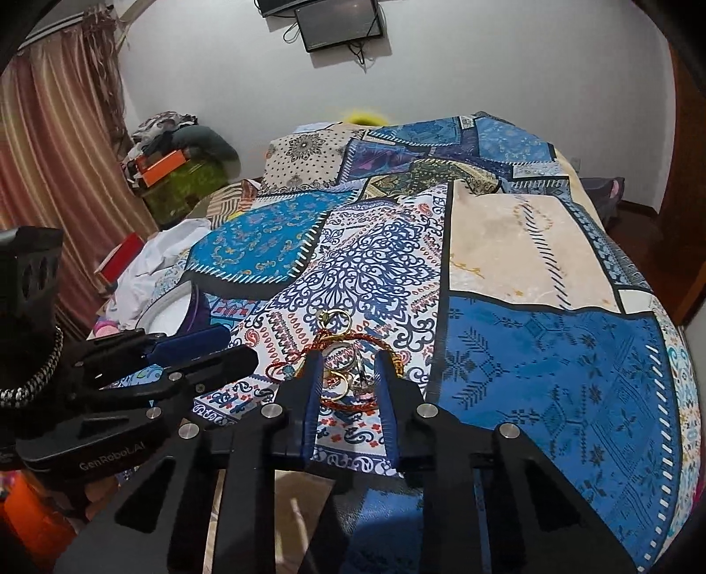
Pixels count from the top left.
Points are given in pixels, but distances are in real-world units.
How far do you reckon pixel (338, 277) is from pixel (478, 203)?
19.4 centimeters.
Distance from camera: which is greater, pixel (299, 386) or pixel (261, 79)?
Pixel (261, 79).
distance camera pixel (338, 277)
21.0 centimeters.
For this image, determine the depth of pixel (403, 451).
6.5 centimeters.
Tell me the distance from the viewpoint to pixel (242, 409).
14.8 centimeters.
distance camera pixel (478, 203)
27.5 centimeters.
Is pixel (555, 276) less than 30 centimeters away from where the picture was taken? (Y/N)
Y.
